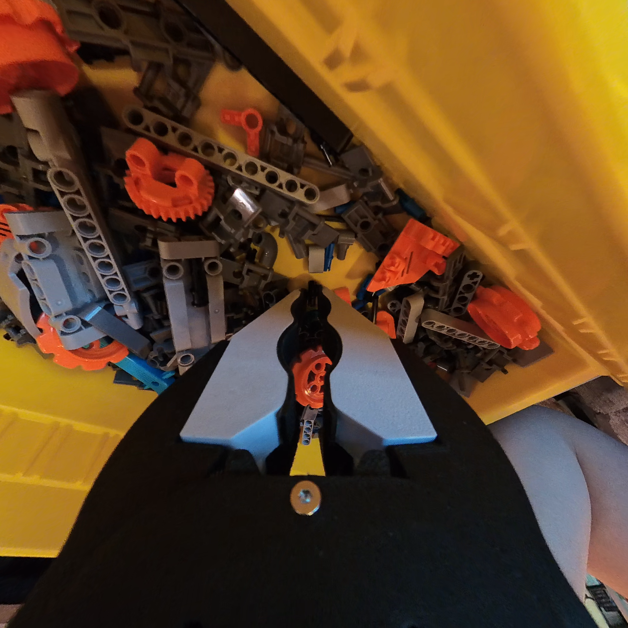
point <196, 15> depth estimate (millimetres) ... 72
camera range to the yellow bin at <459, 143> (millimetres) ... 44
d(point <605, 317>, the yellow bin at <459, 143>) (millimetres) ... 59
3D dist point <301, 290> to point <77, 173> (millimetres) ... 89
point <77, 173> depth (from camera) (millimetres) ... 83
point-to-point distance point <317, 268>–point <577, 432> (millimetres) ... 259
